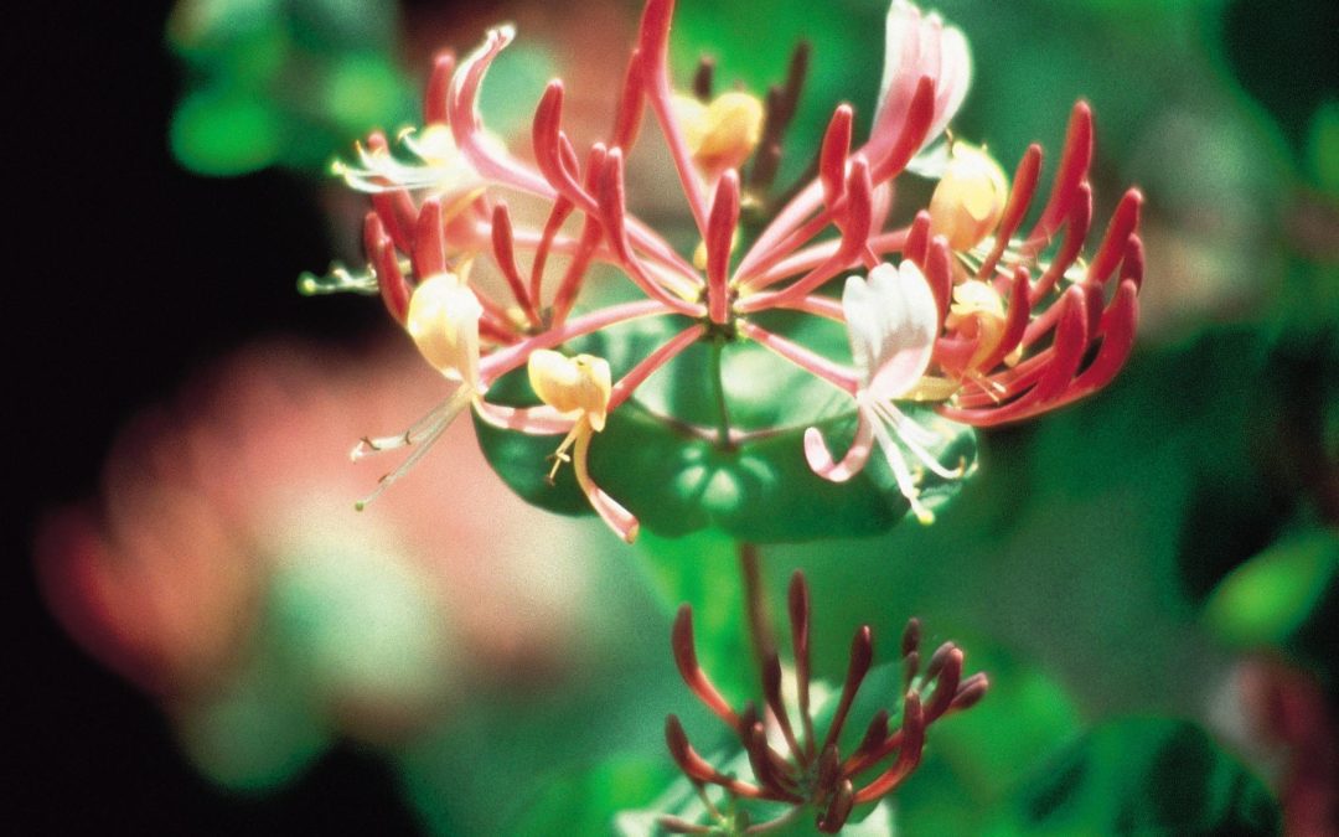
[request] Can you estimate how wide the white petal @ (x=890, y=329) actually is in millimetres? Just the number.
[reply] 9
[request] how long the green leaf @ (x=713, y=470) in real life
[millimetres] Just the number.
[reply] 58
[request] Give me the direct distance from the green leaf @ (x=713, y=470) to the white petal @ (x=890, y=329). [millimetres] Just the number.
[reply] 40
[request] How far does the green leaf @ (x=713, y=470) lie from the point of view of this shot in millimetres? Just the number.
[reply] 242
